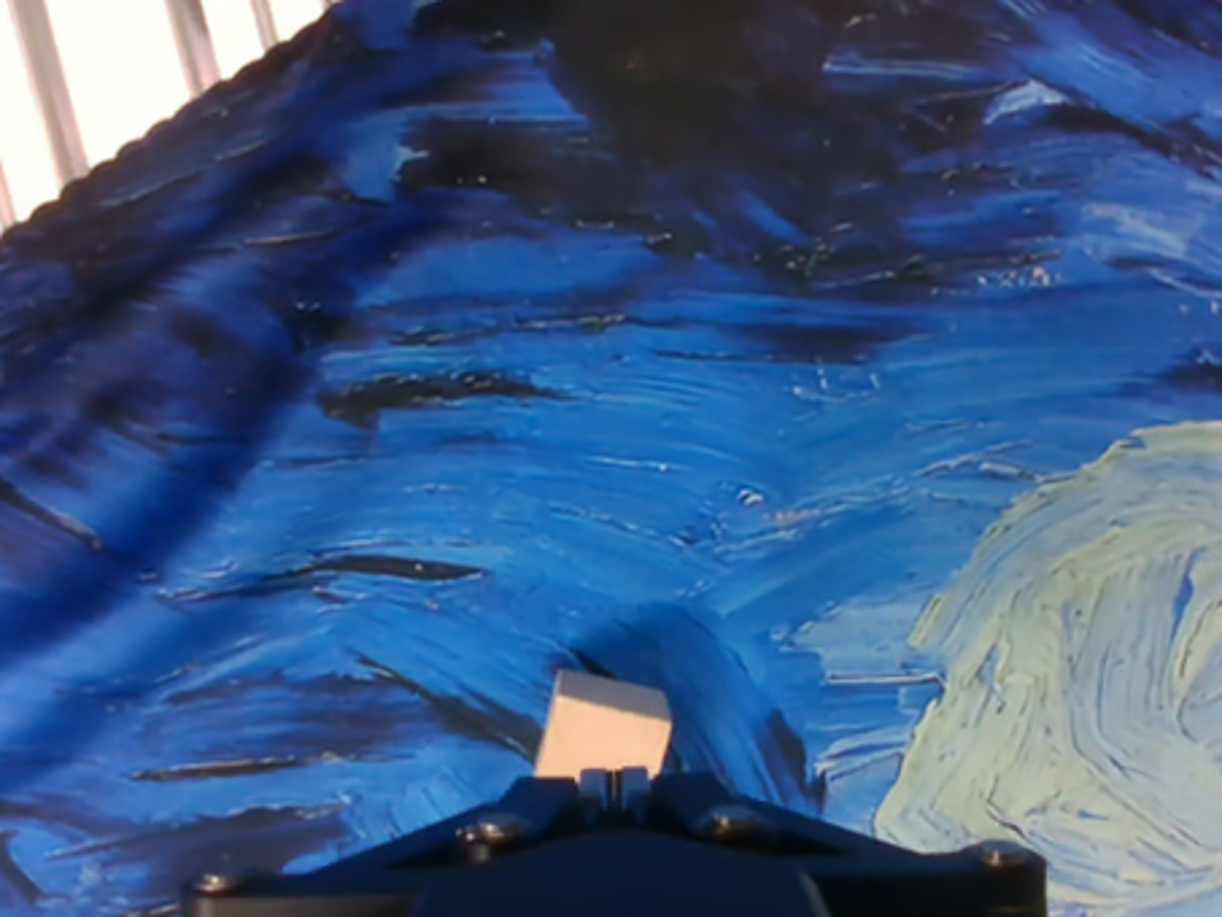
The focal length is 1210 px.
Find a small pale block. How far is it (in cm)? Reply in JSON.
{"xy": [608, 724], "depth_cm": 31.6}
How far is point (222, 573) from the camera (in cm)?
32.7
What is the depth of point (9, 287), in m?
0.265
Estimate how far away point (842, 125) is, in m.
0.323
